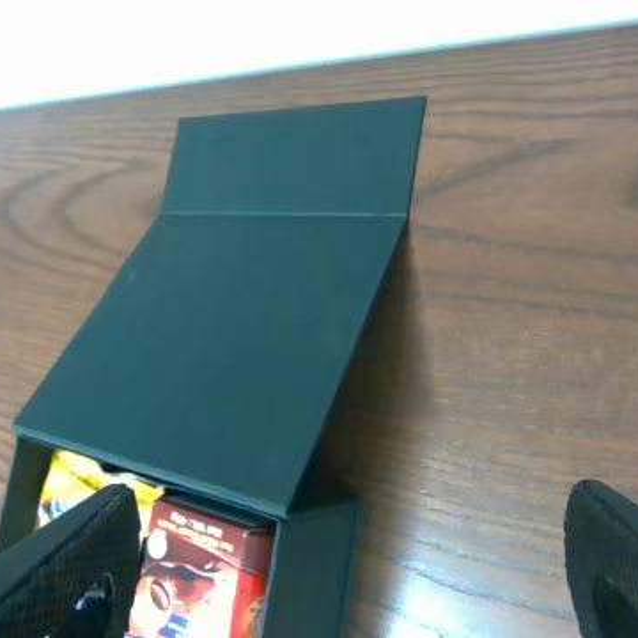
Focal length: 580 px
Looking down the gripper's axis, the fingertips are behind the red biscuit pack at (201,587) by 0.116 m.
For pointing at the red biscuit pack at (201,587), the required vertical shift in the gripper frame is down.
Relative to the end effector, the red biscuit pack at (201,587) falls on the left.
